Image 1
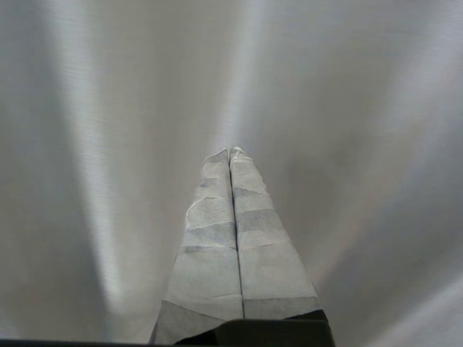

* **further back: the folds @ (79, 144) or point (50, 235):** point (50, 235)
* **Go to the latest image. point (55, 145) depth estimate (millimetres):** 225
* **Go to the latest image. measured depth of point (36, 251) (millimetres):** 296
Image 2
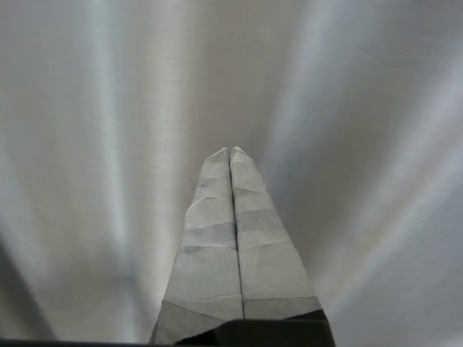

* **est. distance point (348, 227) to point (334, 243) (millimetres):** 22
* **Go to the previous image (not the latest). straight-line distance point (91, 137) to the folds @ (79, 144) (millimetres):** 12
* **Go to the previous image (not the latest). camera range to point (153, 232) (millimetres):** 281
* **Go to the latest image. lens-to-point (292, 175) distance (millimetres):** 244
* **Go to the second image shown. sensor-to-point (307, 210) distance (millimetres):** 262
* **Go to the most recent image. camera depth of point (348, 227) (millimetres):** 268
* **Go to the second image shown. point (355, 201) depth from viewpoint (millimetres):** 252
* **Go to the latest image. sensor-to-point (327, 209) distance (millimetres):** 259
